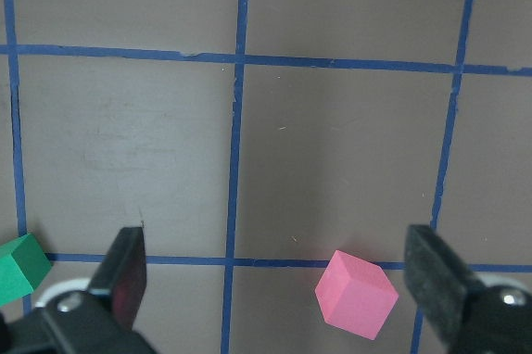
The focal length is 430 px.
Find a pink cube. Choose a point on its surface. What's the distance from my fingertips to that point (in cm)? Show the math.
Where the fingertips would meet: at (274, 235), depth ≈ 15.9 cm
Pink cube: at (356, 294), depth ≈ 45.3 cm
Ahead = object depth - fingertip depth = 45.3 - 15.9 = 29.4 cm
Right of the fingertips ≈ 10.7 cm
Down from the fingertips ≈ 13.3 cm
Total distance = sqrt(ahead^2 + right^2 + down^2) = sqrt(29.4^2 + 10.7^2 + 13.3^2) = 34.0 cm
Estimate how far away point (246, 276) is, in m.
0.518
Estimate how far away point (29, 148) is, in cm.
47.7
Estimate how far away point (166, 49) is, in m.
0.460
